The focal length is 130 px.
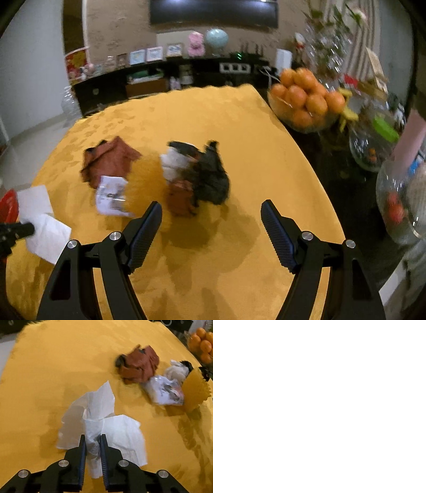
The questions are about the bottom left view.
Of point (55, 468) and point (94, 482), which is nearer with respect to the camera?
point (55, 468)

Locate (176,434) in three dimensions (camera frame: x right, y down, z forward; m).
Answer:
(0.119, 0.046, 0.194)

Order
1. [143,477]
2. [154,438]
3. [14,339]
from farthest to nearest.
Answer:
1. [14,339]
2. [154,438]
3. [143,477]

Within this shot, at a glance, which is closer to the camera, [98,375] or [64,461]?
[64,461]

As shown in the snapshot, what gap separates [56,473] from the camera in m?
0.064

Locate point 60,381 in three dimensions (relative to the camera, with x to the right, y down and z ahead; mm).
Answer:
(-75, -42, 203)

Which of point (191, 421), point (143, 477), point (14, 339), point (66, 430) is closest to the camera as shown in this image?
point (143, 477)

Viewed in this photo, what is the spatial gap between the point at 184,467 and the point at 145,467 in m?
0.075

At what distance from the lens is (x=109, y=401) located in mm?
132

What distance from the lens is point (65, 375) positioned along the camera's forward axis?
0.212 meters

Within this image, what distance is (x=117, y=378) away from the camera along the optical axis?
9.21 inches

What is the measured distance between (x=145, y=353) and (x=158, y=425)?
11.8cm

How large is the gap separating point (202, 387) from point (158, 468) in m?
0.146

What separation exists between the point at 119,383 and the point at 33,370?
0.161 meters

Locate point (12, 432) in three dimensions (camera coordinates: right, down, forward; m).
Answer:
(-0.125, 0.035, 0.138)

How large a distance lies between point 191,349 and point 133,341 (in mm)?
269

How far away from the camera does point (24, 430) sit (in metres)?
0.145

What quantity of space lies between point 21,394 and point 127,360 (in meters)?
0.182

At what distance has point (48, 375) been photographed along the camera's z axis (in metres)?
0.205

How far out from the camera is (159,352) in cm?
34.0

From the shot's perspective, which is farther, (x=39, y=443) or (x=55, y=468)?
(x=39, y=443)

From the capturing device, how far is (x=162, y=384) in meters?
0.200

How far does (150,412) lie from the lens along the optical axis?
0.676ft
